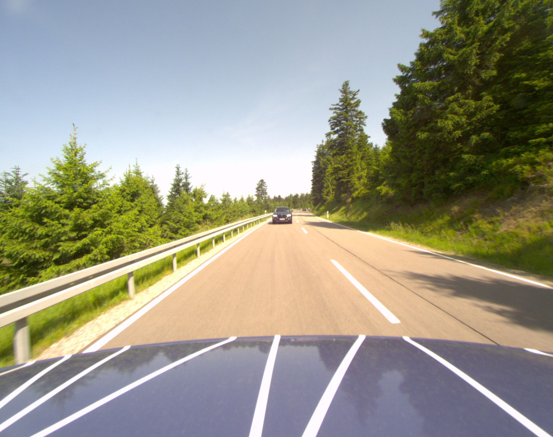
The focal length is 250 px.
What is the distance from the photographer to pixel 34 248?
383 inches

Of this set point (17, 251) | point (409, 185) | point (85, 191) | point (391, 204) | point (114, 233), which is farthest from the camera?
point (391, 204)

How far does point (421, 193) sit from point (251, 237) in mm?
11713

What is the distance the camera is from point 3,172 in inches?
569

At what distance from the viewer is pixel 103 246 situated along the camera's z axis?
30.8ft

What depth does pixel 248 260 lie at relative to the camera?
26.9 ft

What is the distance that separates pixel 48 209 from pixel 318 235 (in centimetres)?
1207

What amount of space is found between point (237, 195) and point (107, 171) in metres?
65.2

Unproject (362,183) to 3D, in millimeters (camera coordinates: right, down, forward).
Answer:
(15959, -6502, 46068)

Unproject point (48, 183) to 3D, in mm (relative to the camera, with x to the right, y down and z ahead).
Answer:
(-9755, -1521, 10731)

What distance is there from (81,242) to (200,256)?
17.1 ft

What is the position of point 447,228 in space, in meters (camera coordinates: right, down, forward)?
(8.24, 0.46, 12.04)

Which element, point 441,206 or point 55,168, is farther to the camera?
point 441,206

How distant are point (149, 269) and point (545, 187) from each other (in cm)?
1312

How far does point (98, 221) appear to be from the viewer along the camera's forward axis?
10357 mm

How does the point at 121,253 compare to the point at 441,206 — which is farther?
the point at 441,206

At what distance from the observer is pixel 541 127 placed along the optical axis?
10577 mm

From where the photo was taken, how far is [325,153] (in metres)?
77.6

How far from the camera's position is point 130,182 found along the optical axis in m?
23.4

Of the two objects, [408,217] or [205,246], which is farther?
[408,217]

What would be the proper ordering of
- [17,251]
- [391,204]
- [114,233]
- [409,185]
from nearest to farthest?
[17,251] < [114,233] < [409,185] < [391,204]

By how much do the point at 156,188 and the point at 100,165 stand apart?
2846 centimetres

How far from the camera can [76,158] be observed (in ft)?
36.1
